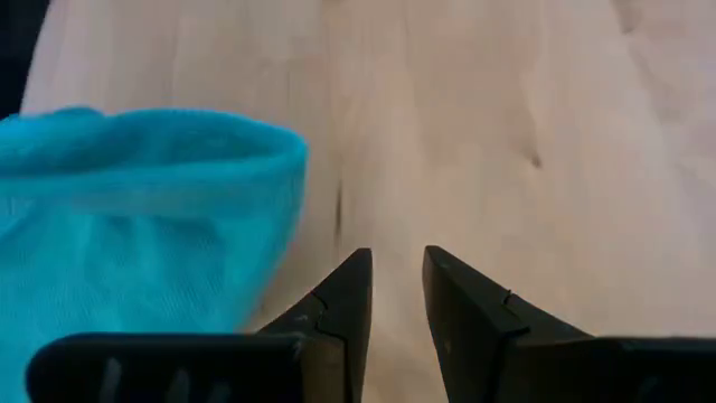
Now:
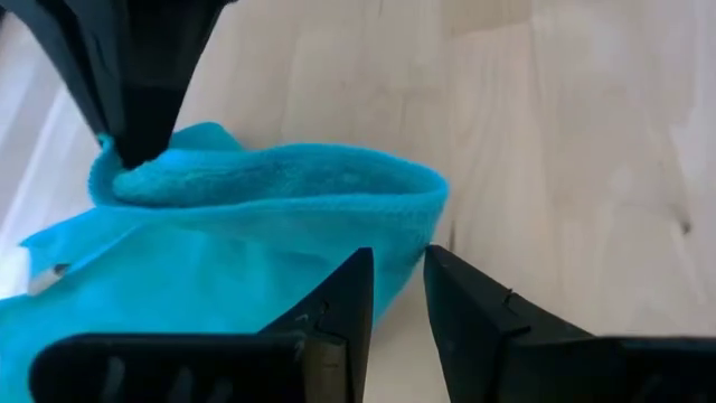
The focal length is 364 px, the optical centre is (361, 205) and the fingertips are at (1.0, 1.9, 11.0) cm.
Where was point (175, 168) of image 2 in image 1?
[15, 135]
